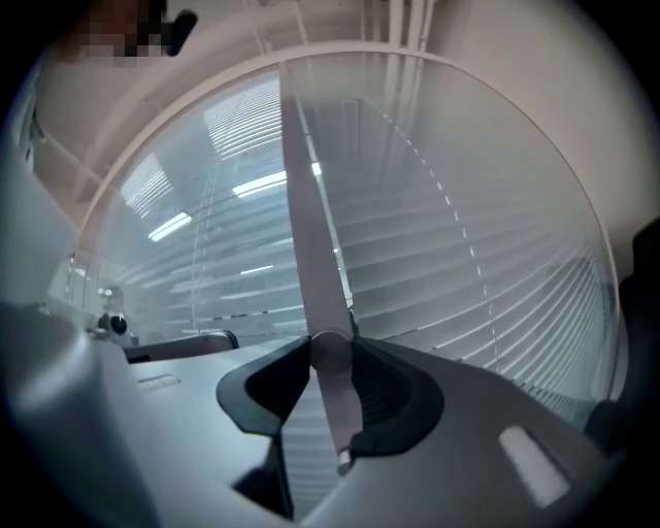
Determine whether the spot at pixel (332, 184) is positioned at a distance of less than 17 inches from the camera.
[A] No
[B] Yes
B
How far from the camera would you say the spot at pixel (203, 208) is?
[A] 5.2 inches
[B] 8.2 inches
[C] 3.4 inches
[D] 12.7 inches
B
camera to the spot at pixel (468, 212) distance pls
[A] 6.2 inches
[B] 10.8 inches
A
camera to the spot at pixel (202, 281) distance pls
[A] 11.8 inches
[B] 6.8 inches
B
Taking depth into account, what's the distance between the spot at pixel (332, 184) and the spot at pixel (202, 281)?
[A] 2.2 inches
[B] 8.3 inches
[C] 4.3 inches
B
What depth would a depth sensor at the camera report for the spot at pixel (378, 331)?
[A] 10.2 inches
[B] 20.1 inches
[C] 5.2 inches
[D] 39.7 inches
C
